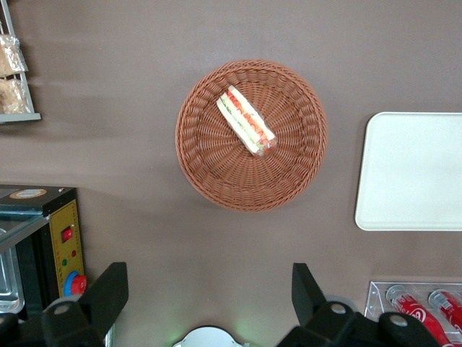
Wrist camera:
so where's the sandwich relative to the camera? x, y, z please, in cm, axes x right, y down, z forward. [2.3, -9.6, 48.6]
